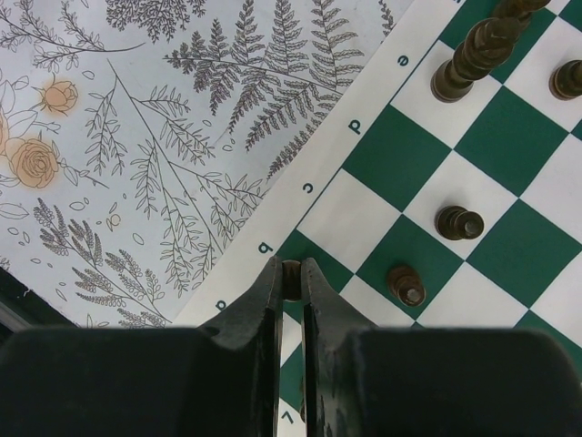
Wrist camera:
Q1. gap between jaw tips and the green-and-white checked chessboard seen at <355, 205>? Don't use digits.
A1. five centimetres

Q2. What's the horizontal offset of the small dark brown chess pawn seen at <403, 279> from the tool tip in this view? Don't use digits.
A2. right by five centimetres

Q3. How far away does the small dark brown chess pawn seen at <403, 279> sit from the point where this was shot? Don't use digits.
A3. fifteen centimetres

